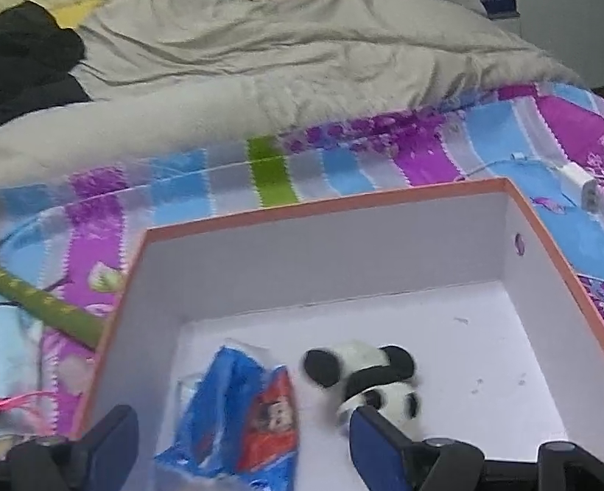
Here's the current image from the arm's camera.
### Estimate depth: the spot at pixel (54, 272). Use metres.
It's roughly 0.633 m from the lens.

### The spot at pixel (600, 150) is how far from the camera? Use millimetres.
Somewhere near 635 mm.

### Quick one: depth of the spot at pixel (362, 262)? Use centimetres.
Somewhere near 50.5 cm.

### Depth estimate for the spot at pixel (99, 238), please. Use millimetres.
676 mm or so.

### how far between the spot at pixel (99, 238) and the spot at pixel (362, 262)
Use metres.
roughly 0.361 m

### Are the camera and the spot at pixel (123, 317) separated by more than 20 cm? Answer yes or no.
Yes.

